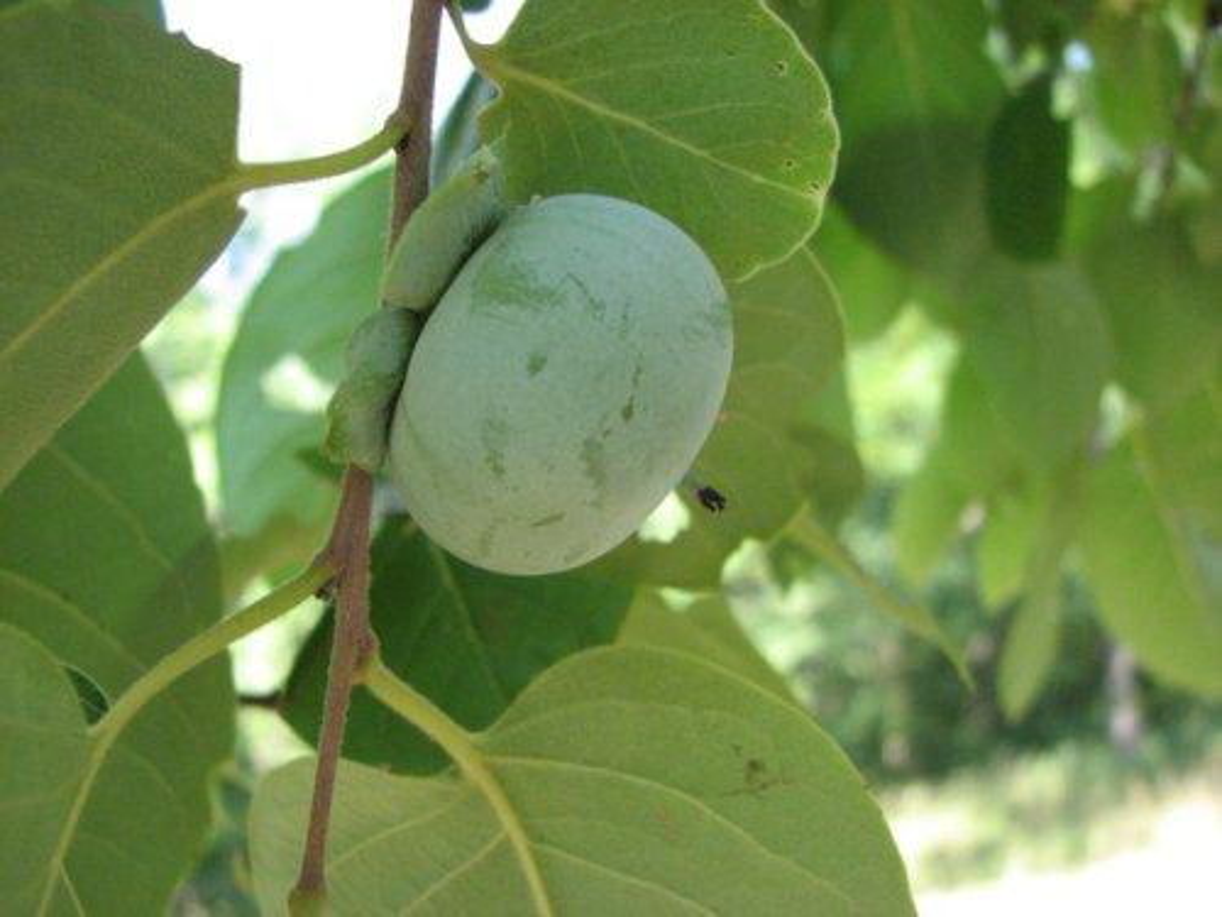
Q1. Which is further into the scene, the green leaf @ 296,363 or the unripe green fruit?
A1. As for the green leaf @ 296,363 and the unripe green fruit, the farther away is the green leaf.

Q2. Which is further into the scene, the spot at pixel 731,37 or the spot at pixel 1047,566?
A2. As for the spot at pixel 731,37 and the spot at pixel 1047,566, the farther away is the spot at pixel 1047,566.

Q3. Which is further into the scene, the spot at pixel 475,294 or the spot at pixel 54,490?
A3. As for the spot at pixel 475,294 and the spot at pixel 54,490, the farther away is the spot at pixel 54,490.

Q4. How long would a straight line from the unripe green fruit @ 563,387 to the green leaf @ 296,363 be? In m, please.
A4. The 3D distance between the unripe green fruit @ 563,387 and the green leaf @ 296,363 comes to 0.146 metres.

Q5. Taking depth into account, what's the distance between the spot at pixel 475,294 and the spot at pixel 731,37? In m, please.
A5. Between the spot at pixel 475,294 and the spot at pixel 731,37, the distance is 0.035 metres.

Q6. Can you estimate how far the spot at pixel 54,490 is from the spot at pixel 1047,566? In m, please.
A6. The real-world distance between the spot at pixel 1047,566 and the spot at pixel 54,490 is approximately 0.185 metres.

